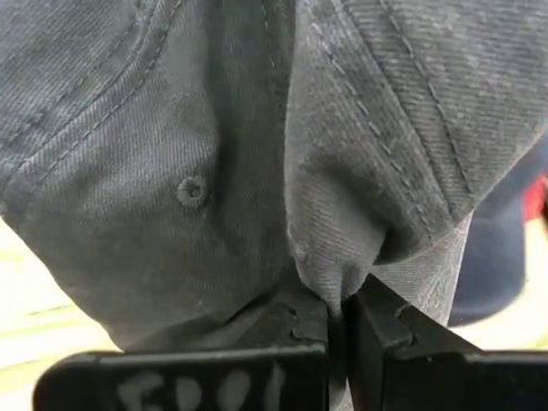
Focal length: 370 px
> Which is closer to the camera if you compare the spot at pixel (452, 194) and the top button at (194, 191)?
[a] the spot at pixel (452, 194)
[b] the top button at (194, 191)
[a]
